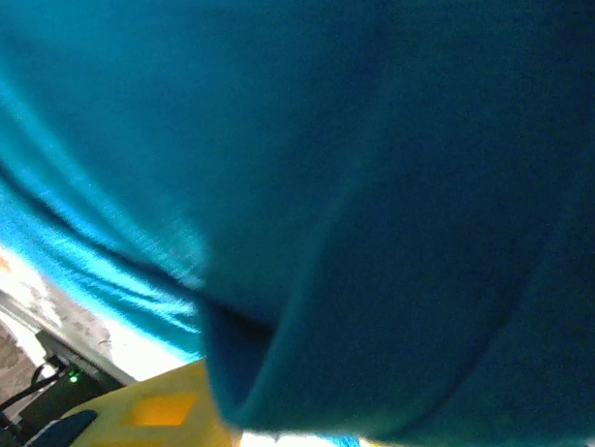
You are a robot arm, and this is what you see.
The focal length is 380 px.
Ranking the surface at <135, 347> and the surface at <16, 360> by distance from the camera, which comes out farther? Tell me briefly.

The farther one is the surface at <16, 360>.

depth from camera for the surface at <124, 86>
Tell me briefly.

Depth: 9.9 centimetres.

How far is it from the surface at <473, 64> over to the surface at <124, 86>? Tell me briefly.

Looks like 8.4 centimetres.

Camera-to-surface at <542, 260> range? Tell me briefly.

That's 6.4 centimetres.

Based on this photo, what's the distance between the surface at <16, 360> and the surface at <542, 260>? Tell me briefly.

Just about 81.0 centimetres.

